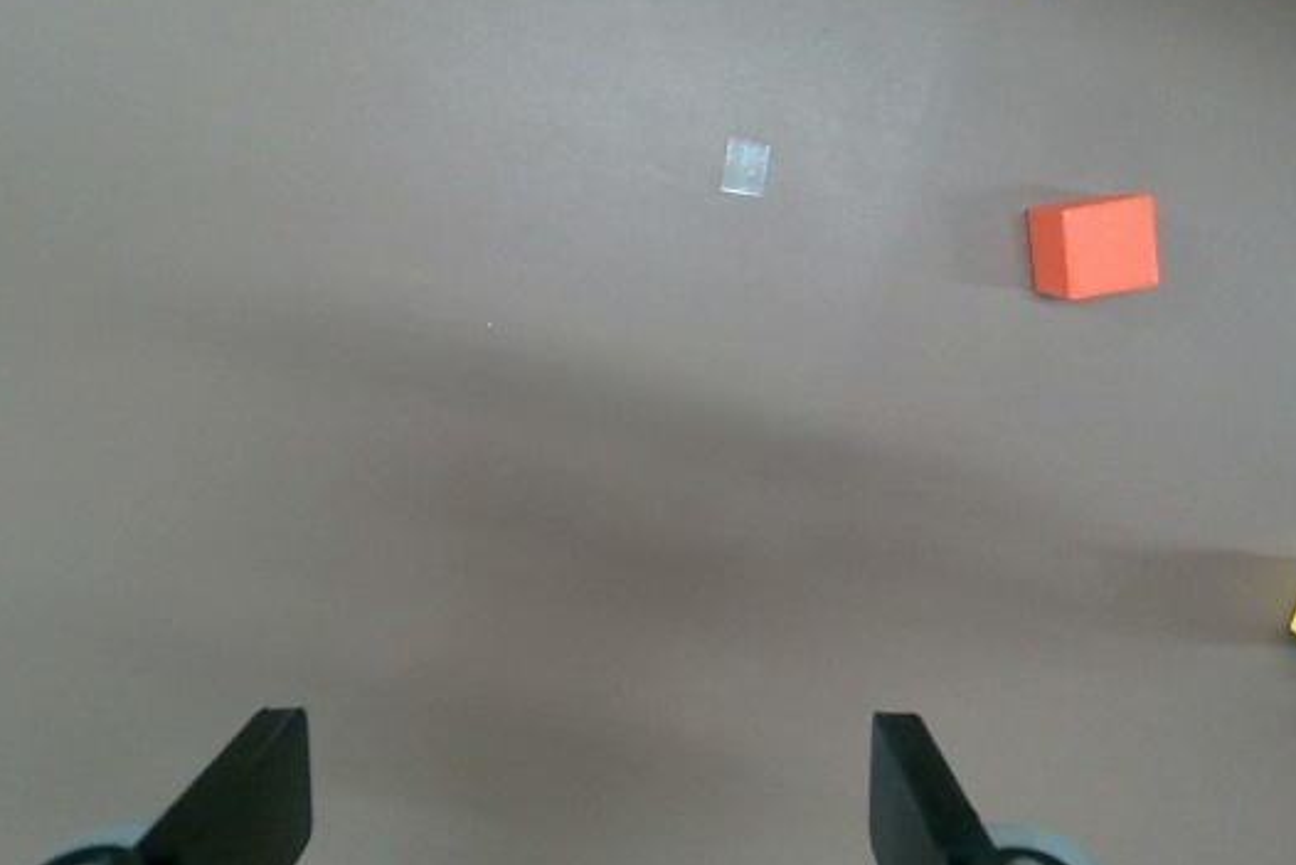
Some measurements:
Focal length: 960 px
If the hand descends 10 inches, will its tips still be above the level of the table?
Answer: yes
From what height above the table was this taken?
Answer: It's 21.9 inches up.
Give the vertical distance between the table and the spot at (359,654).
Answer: It's 0.0 inches up.
